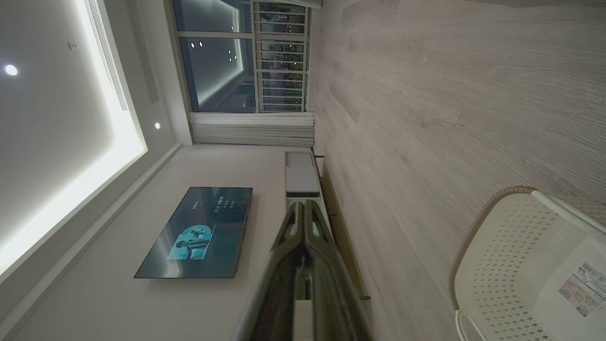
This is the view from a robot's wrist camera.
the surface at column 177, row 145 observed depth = 4.0 metres
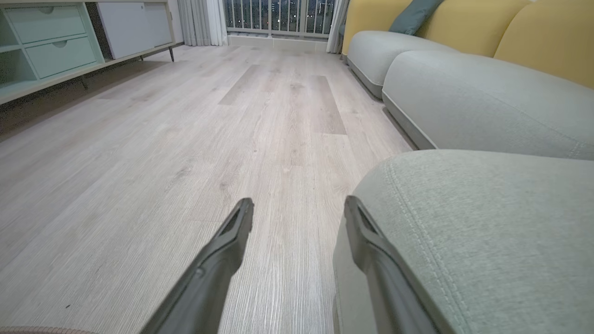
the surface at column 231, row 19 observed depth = 3.4 metres
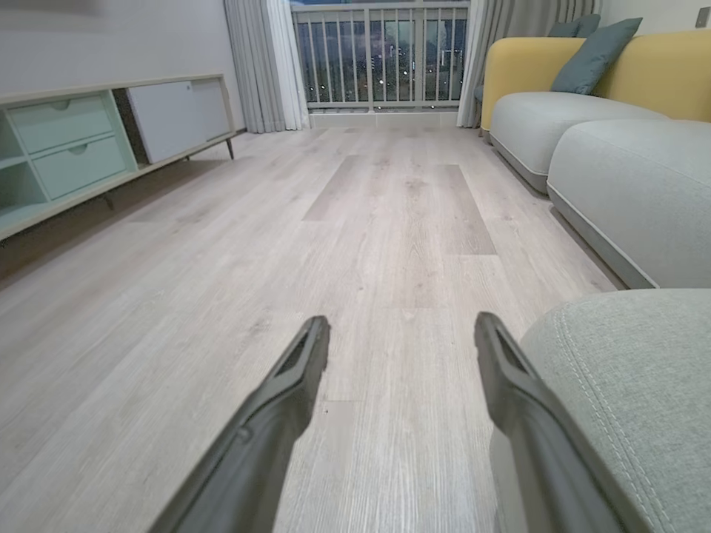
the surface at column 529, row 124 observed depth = 1.7 metres
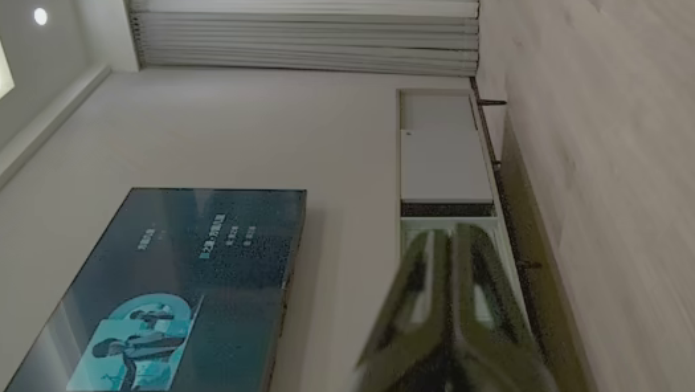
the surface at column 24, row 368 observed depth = 2.1 metres
